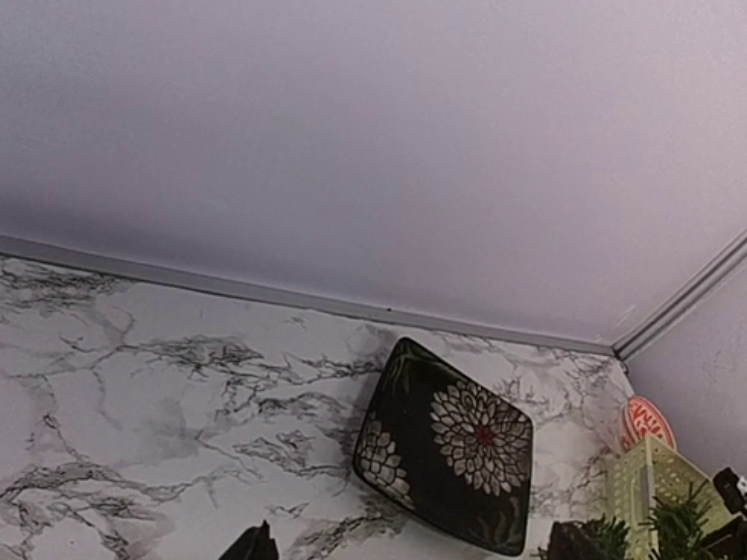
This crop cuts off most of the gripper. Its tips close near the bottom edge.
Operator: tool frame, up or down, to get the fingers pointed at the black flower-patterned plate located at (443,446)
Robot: down
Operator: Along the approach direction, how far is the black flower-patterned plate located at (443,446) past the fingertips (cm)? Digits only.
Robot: 32.2
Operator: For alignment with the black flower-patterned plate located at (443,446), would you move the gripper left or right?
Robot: right
